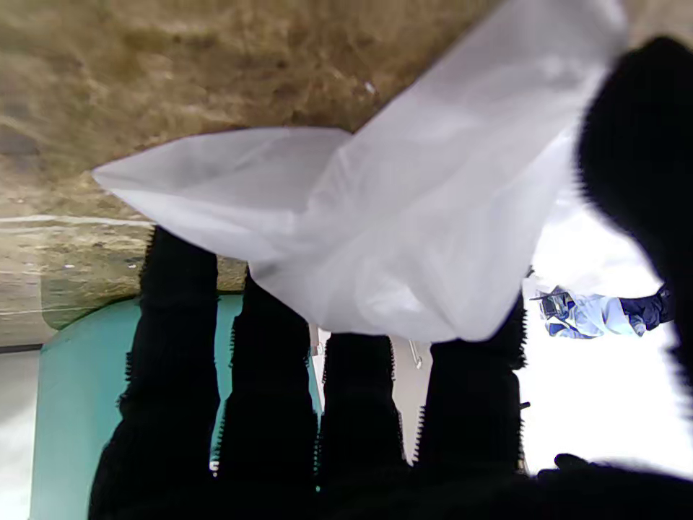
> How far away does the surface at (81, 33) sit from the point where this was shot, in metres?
0.061 metres
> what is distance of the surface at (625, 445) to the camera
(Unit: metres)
1.124 metres
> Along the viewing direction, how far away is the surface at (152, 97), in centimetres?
7.7 centimetres
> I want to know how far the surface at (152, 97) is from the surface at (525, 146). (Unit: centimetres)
7.4 centimetres
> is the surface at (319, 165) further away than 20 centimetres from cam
No
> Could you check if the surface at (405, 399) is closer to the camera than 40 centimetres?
No
